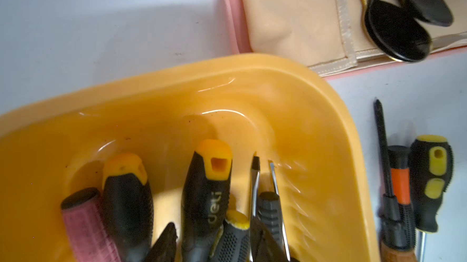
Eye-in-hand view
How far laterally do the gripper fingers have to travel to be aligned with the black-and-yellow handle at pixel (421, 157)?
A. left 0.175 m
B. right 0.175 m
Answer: B.
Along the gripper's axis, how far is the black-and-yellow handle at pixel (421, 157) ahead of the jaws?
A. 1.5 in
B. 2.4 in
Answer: B.
